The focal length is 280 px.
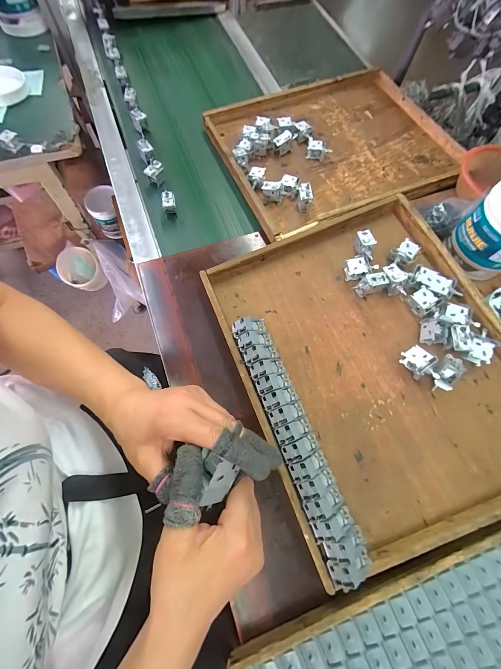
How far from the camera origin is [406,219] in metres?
0.501

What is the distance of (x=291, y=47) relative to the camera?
72.6 centimetres

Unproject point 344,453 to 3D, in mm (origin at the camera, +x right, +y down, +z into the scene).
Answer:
(139, 176, 416)

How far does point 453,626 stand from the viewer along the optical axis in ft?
1.103

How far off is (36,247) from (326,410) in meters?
1.107

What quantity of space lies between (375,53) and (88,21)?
176.2cm

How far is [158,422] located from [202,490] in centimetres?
6.5

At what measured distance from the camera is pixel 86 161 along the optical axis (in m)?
1.137

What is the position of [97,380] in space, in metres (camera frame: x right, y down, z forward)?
(-0.155, 0.047, 0.283)

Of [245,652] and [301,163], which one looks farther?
[301,163]

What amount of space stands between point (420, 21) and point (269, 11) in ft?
1.238

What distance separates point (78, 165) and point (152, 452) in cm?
133.0

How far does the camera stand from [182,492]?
0.213m

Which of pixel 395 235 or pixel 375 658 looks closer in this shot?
pixel 375 658

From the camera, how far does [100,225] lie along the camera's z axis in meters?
0.946

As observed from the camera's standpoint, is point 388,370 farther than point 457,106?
No

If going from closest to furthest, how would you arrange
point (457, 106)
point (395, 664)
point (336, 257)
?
1. point (395, 664)
2. point (336, 257)
3. point (457, 106)

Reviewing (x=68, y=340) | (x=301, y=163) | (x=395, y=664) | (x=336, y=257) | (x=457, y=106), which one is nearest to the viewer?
(x=68, y=340)

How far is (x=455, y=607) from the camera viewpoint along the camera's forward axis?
0.342 m

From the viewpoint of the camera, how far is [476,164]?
0.548 metres

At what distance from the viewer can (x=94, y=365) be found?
292 millimetres

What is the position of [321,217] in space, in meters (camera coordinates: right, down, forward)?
(0.137, -0.224, 0.535)

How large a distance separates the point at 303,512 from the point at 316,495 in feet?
0.135
